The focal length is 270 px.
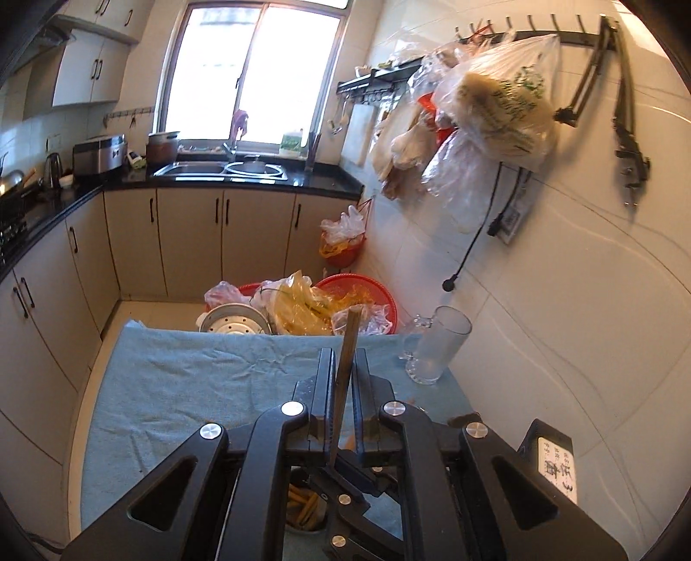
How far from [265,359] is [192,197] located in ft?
3.449

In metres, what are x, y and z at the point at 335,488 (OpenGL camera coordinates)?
(-0.005, -0.117, -0.121)

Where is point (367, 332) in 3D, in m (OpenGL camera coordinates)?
(0.077, -0.146, -0.857)

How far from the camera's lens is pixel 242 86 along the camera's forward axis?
129.5cm

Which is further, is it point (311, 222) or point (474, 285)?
point (311, 222)

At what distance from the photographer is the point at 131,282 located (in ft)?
4.085

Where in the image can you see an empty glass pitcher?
[436, 349]

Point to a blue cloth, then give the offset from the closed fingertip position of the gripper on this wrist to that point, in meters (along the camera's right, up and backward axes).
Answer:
(194, 388), offset (-0.246, -0.133, -0.237)

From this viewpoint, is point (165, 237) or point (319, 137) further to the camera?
point (319, 137)

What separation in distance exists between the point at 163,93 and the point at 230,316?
167.0cm

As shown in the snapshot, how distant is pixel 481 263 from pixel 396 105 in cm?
75.3

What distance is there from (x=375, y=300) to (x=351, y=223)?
0.401m

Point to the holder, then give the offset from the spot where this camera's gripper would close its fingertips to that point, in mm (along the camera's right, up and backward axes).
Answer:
(302, 514), offset (-45, -215, -79)

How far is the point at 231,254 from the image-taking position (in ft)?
4.458

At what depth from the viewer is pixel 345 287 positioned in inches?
38.73

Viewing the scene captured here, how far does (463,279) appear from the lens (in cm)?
67.6

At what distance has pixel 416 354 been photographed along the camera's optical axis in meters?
0.503

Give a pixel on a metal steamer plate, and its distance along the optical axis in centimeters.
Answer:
(236, 321), 79.2 centimeters

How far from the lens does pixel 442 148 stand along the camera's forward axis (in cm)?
53.9

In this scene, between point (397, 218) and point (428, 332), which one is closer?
point (428, 332)

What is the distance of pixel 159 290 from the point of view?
1.346 m
